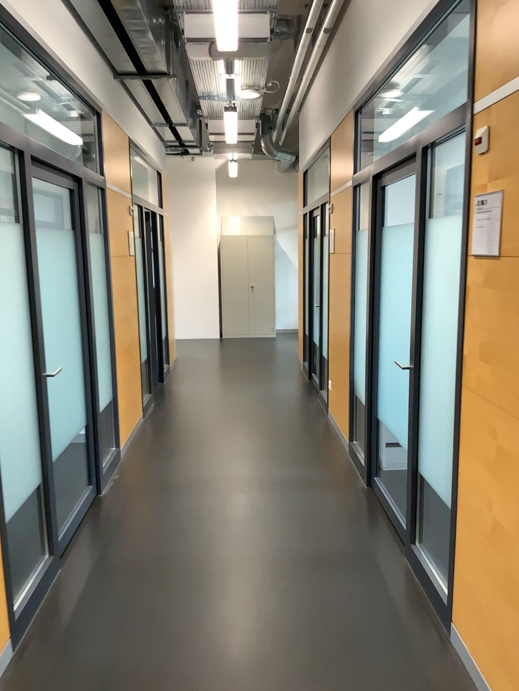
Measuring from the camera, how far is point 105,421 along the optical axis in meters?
4.13

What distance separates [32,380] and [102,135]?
2.30 m

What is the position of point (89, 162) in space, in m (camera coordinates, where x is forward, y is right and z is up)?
(4.09, -1.20, 1.25)

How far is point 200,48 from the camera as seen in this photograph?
4086 mm

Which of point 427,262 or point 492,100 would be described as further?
point 427,262

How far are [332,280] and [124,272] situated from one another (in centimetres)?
174

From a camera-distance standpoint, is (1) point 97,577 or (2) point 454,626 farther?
(1) point 97,577

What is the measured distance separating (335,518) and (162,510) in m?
1.08

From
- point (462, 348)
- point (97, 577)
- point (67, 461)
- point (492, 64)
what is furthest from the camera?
point (67, 461)

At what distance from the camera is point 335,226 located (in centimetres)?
479

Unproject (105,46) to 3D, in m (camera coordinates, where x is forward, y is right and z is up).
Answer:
(4.08, -1.08, 2.07)

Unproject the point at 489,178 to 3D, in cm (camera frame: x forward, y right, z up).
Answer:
(197, 79, 55)

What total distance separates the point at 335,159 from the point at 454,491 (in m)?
3.29

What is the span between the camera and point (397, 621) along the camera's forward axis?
2.52m

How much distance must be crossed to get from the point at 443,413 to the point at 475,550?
2.20ft

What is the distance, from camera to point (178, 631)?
2453 mm

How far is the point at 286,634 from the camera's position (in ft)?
7.98

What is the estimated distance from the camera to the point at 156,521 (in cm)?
348

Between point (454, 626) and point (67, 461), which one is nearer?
point (454, 626)

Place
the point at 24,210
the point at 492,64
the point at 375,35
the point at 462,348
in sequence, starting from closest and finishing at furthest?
1. the point at 492,64
2. the point at 462,348
3. the point at 24,210
4. the point at 375,35

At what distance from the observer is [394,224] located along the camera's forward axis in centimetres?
455

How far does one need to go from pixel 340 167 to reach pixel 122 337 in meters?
2.22

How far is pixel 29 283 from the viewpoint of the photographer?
105 inches
